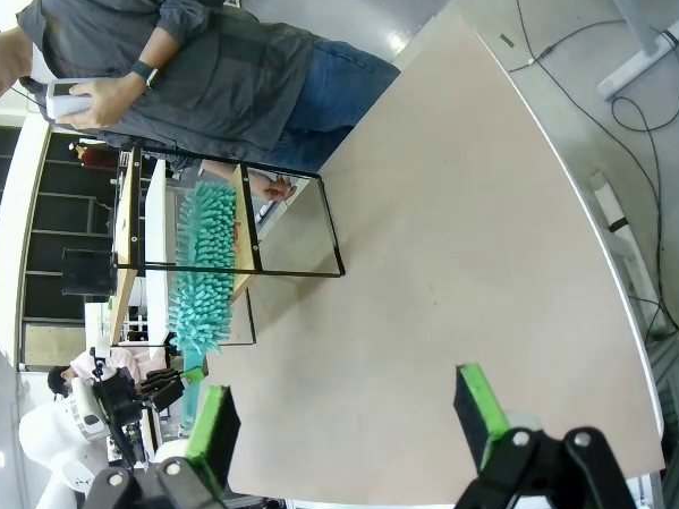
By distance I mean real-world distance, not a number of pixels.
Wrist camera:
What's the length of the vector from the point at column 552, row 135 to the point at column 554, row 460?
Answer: ~1361 mm
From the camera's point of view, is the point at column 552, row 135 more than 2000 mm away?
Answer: no
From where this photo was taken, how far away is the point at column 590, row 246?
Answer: ~342 mm
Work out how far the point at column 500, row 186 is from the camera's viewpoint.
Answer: ~434 mm
